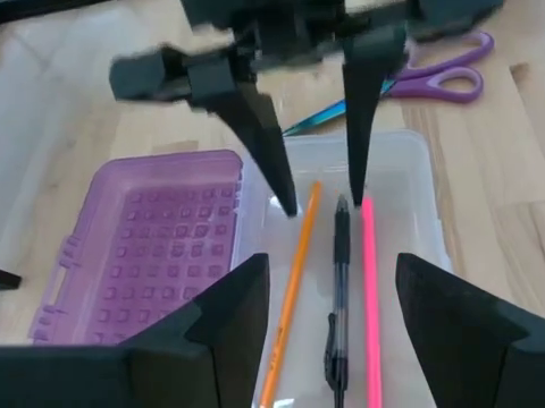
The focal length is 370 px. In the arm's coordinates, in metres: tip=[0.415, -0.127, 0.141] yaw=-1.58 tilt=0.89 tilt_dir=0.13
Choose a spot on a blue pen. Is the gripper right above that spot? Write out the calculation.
Blue pen: pixel (342, 247)
Spot straight below the gripper: (357, 351)
Error right in the image ≈ -0.006 m
Error up in the image ≈ 0.067 m
Image right, in the arm's axes = (cos(yaw), sin(yaw)) = (cos(-1.58), sin(-1.58)) = (-0.009, -1.000)
Image up, in the arm's axes = (-sin(yaw), cos(yaw)) = (1.000, -0.009)
Move = error right × image right + error up × image up = -0.006 × (-0.009, -1.000) + 0.067 × (1.000, -0.009) = (0.067, 0.005) m
Target = tip + move = (0.415, -0.127) + (0.067, 0.005) = (0.482, -0.122) m
Length of the move = √(0.067² + 0.005²) = 0.067 m
Lined up (within 0.02 m)? 0.067 ≥ 0.02, so no
